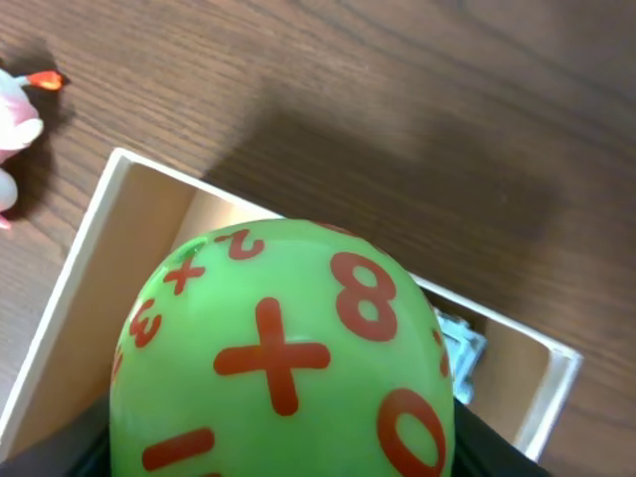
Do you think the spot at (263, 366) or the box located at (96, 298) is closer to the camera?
the spot at (263, 366)
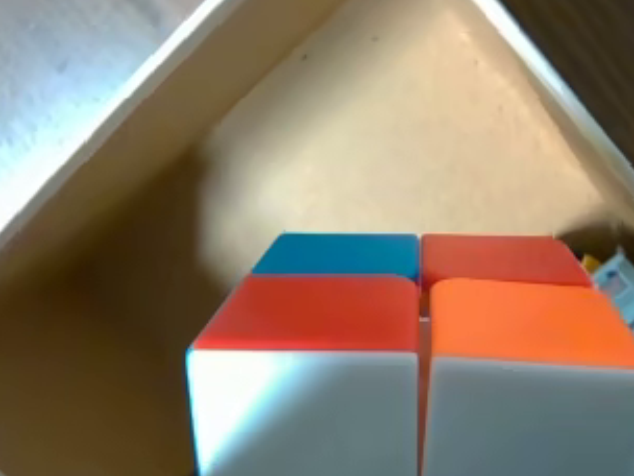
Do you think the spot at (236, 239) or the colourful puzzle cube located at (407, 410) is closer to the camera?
the colourful puzzle cube located at (407, 410)
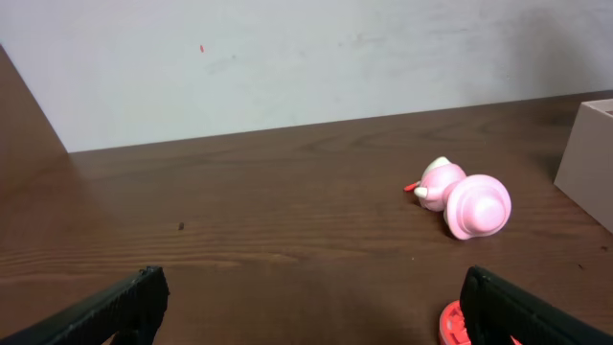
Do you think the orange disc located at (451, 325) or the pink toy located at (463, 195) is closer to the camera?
the orange disc
